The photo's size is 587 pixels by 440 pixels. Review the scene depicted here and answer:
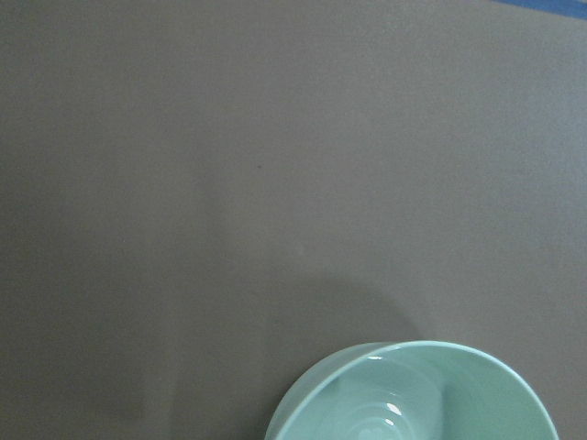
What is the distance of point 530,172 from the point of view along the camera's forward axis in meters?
0.215

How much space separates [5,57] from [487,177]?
0.707 feet

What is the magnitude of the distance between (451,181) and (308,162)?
0.234 ft

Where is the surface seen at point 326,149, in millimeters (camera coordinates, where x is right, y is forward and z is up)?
(15, 191, 33)

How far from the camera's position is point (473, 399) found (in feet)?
0.598

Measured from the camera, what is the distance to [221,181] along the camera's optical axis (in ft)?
0.590

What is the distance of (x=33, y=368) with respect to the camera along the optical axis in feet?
0.525

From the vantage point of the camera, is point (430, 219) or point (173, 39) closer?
point (173, 39)

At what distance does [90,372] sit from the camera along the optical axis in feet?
0.539

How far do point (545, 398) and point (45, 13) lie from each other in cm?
28.3

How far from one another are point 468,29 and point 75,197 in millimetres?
197

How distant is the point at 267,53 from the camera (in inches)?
7.38

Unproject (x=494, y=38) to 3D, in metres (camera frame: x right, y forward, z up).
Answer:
(0.101, 0.215, 0.093)

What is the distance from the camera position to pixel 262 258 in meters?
0.182

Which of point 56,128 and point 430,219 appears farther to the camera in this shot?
point 430,219

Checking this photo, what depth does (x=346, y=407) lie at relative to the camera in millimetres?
182

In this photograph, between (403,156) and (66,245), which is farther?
(403,156)

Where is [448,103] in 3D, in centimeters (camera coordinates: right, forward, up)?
(7.5, 20.7, 5.8)

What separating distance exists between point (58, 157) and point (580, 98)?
253 millimetres

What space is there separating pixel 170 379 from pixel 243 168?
0.300 ft

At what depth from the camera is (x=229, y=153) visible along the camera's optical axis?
181mm
